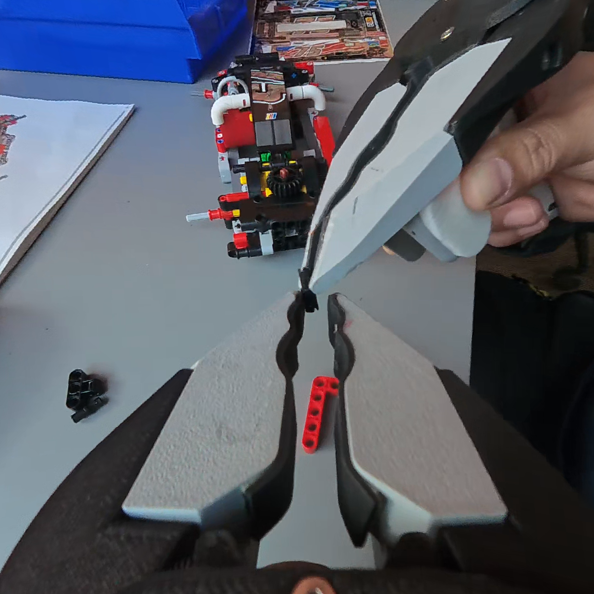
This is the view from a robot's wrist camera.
<question>What depth would a depth sensor at the camera report for the small black plastic pin seen at (309, 301), in m? Round it. Number only.</question>
<answer>0.14</answer>
<question>Need the farther of the grey table seen at (136, 301) and the spot at pixel (67, 140) from the camera.</question>
<answer>spot at pixel (67, 140)</answer>
<question>From where this photo was taken, how far away is the red L-shaped perforated plastic beam seen at (318, 413), in m? Round it. Number only.</question>
<answer>0.19</answer>
